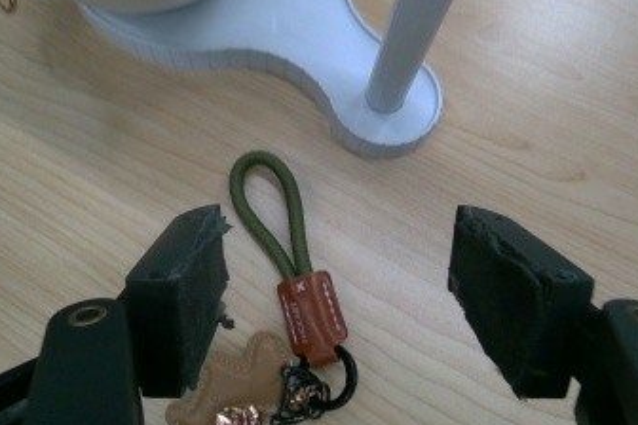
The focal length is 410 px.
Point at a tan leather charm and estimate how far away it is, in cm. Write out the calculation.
Position in the image: (310, 302)
Opposite edges: (300, 275), (326, 362)
Size in the image = √((326 - 300)² + (362 - 275)²) = 91 px
Real size ≈ 3.8 cm
Distance from the camera = focal length × real size / size in the image = 410 × 3.8 / 91 = 17.1 cm
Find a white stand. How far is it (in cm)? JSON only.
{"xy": [289, 31], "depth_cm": 21.8}
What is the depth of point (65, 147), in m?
0.21
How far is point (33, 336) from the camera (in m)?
0.18
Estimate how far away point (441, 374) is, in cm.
18.5
